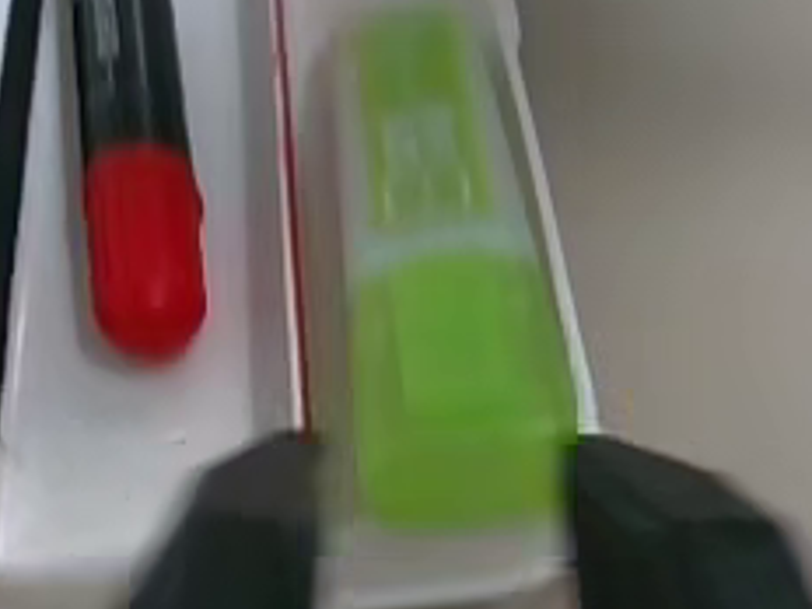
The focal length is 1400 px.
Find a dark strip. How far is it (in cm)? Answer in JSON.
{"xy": [22, 40], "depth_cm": 23.9}
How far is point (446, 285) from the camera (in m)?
0.176
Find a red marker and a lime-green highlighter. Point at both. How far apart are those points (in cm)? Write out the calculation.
Red marker: at (138, 180), depth: about 20.6 cm
Lime-green highlighter: at (460, 362), depth: about 16.8 cm
Gap across the image: about 5.3 cm
Depth gap = 20.6 - 16.8 = 3.8 cm
Distance = sqrt(gap across the image^2 + depth gap^2) = sqrt(5.3^2 + 3.8^2) = 6.5 cm
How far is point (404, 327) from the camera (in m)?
0.174
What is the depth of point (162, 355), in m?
0.200
